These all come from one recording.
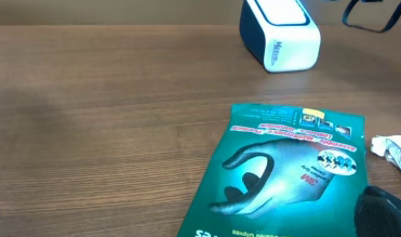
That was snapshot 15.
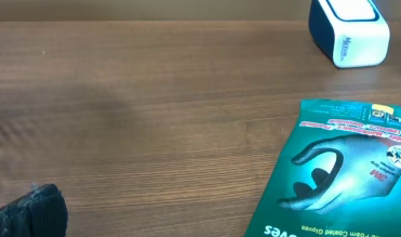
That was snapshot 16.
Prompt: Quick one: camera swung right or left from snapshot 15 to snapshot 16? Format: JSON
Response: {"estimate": "left"}

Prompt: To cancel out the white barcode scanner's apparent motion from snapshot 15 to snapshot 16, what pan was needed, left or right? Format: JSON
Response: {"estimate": "right"}

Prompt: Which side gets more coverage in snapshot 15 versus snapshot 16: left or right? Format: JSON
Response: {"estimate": "right"}

